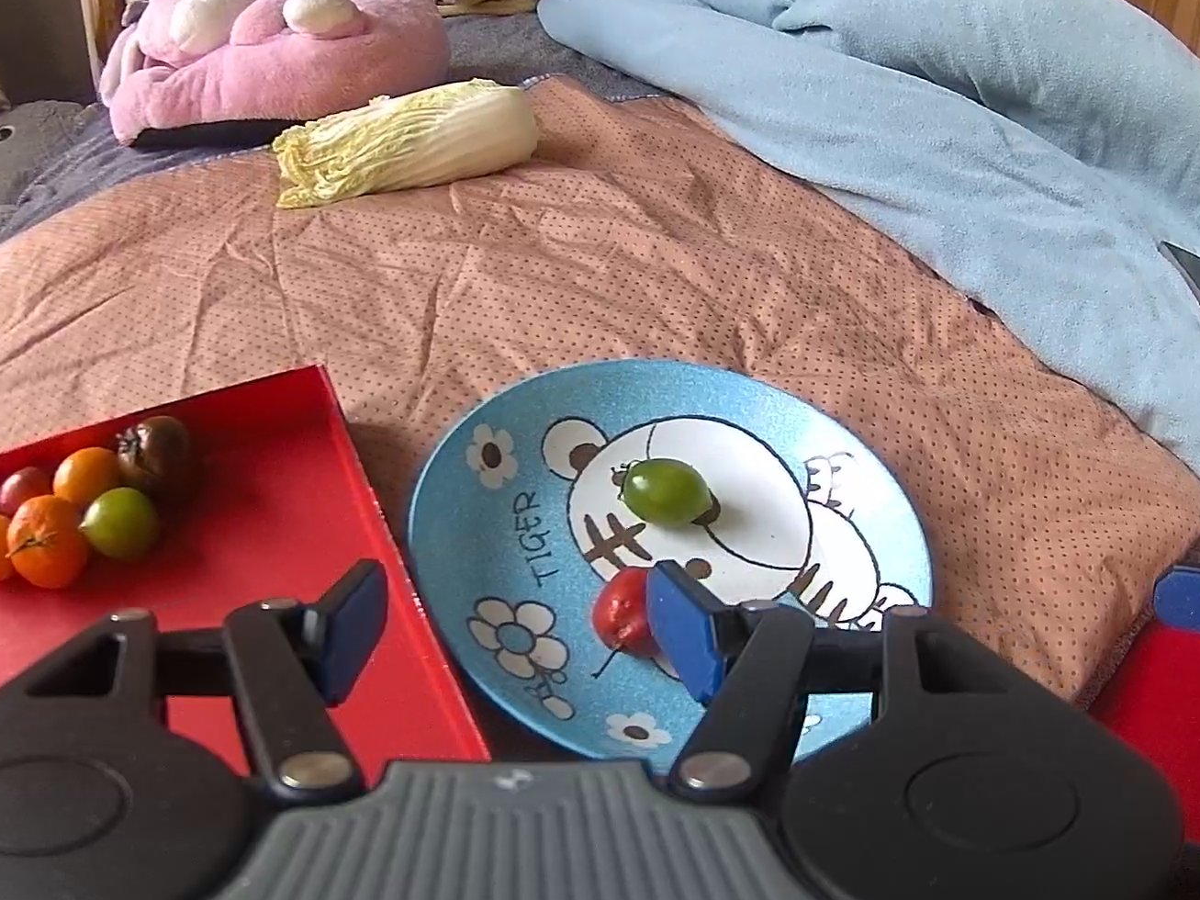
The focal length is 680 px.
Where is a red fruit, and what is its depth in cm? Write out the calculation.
Position in the image: (622, 615)
Endpoints: (618, 572), (626, 651)
Span in the image = sqrt((626 - 618)^2 + (651 - 572)^2) = 79 px
True span: about 2.7 cm
Distance from the camera = focal length * true span / span in the image = 680 * 2.7 / 79 = 23.2 cm
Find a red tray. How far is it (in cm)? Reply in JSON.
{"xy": [269, 529], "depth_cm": 27.3}
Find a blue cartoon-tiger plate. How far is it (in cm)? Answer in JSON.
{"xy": [519, 521], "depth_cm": 28.3}
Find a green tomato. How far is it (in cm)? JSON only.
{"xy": [121, 524], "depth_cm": 24.3}
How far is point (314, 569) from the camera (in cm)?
25.9
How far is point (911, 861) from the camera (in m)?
0.043
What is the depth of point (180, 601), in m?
0.243
